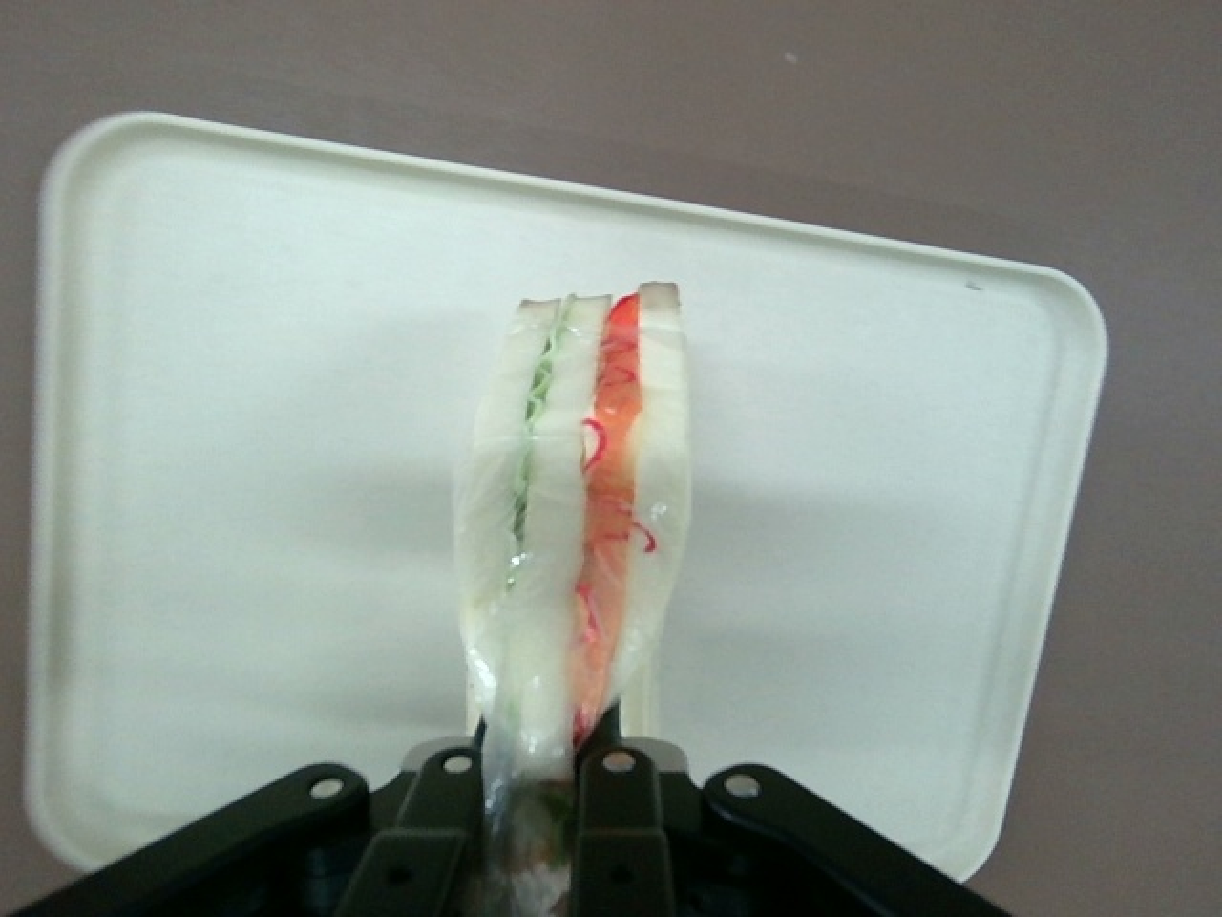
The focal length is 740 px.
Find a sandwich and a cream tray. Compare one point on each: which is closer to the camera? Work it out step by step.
Sandwich: at (577, 505), depth: about 14.0 cm
Cream tray: at (231, 480), depth: about 26.0 cm
Compare the depths: 14.0 < 26.0
Closer: sandwich
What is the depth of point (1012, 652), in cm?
31.3
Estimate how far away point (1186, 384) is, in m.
0.307
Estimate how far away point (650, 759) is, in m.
0.121
